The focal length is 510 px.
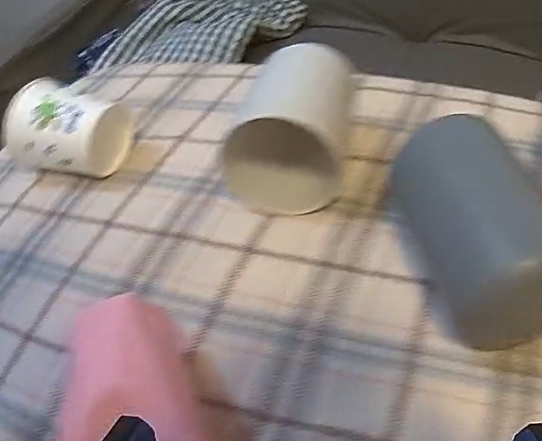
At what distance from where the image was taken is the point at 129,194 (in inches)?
13.58

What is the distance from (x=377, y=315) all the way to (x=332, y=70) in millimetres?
156

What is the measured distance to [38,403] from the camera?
0.236m

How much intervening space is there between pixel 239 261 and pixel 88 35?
2.875 feet

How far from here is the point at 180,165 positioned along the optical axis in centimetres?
35.8

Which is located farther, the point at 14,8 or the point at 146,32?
the point at 14,8

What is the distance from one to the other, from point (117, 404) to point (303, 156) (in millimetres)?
191

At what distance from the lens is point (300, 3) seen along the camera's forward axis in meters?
0.965

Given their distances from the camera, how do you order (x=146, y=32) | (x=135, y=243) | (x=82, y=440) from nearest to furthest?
(x=82, y=440) < (x=135, y=243) < (x=146, y=32)

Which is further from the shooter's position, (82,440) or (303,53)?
(303,53)

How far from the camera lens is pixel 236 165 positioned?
0.985ft

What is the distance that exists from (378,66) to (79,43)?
0.597 metres

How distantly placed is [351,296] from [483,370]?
7.7cm

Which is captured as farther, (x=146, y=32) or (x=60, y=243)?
(x=146, y=32)

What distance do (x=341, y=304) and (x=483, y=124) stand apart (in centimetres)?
11.9

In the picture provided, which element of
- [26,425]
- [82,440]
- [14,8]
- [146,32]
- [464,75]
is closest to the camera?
[82,440]

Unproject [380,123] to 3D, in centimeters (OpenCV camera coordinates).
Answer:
(7.9, -7.3, 36.2)

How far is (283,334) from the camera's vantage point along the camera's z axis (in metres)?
0.246

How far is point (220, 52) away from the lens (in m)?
0.827

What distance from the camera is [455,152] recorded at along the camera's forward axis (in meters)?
0.228

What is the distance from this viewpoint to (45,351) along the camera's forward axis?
260 millimetres

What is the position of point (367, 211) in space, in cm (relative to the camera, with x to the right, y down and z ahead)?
(5.7, -0.6, 29.9)

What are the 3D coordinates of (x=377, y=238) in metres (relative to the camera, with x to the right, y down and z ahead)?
(0.060, 0.010, 0.282)
